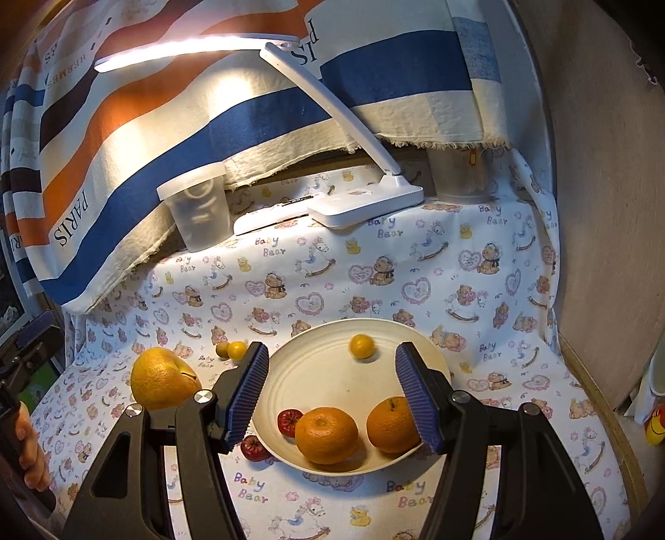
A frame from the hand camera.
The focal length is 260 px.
The estimated depth of the spot at (229,258) from the camera is 29.5 cm.
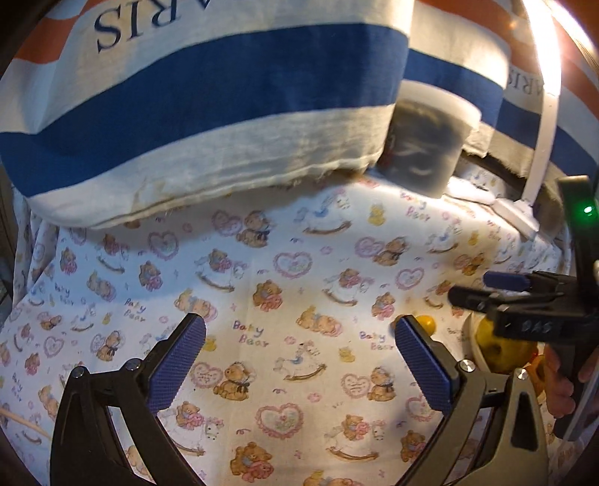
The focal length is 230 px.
The estimated depth of the spot at (417,115) from the camera is 16.2 cm.
